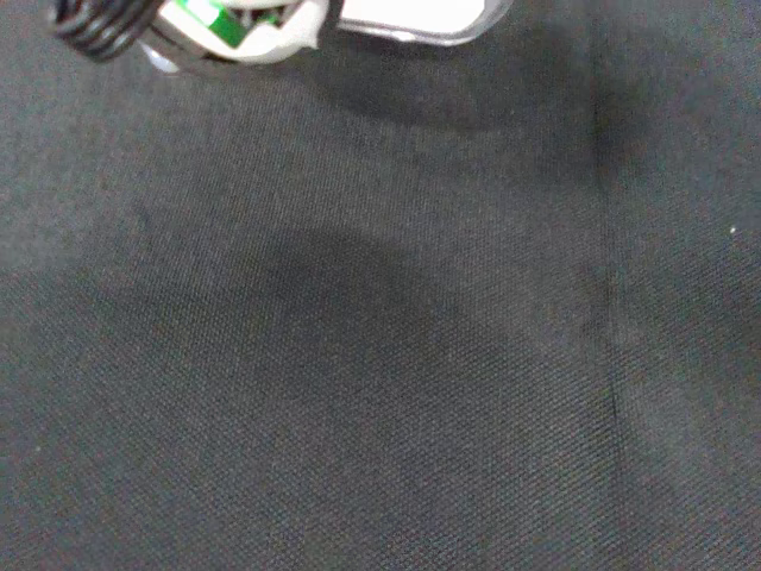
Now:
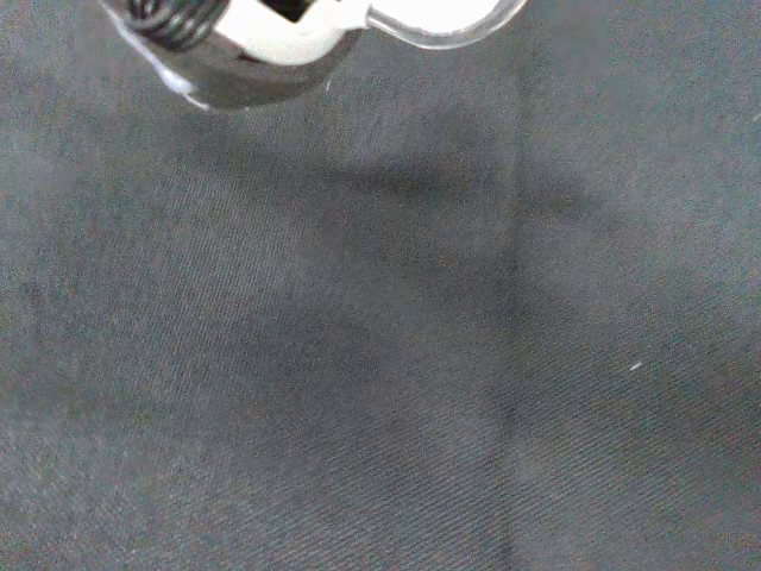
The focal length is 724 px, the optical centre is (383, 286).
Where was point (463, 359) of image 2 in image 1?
[553, 235]
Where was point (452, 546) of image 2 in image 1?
[560, 405]
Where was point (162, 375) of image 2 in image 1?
[264, 266]
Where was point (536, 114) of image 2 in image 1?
out of view
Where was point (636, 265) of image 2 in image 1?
[723, 133]
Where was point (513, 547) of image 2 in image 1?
[621, 404]
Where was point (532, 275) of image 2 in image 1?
[616, 150]
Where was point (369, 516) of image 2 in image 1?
[475, 382]
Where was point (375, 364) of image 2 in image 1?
[466, 245]
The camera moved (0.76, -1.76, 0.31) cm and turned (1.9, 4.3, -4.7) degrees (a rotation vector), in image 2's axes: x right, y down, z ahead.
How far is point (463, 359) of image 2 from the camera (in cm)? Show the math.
In image 1: (553, 235)
Lens distortion: small
With the camera's turn undone = (553, 235) rotated by (-1.9, -4.3, 4.7) degrees = (499, 271)
Parallax in y = 271 - 359 = -88 px
Pixels from centre = 271 - 286 = -15 px
Depth = (focal length · move down - pixels from centre · move ahead) / parallax = (724 · (-1.76) - (-15) · 0.31) / (-88) = (-1274.24 - (-4.65)) / (-88) = -1269.59 / (-88) = 14.4 cm
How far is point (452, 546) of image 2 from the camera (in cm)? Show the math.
In image 1: (560, 405)
Lens distortion: small
With the camera's turn undone = (560, 405) rotated by (-1.9, -4.3, 4.7) degrees = (493, 440)
Parallax in y = 440 - 546 = -106 px
Pixels from centre = 440 - 286 = 154 px
Depth = (focal length · move down - pixels from centre · move ahead) / parallax = (724 · (-1.76) - 154 · 0.31) / (-106) = (-1274.24 - 47.74) / (-106) = -1321.98 / (-106) = 12.5 cm
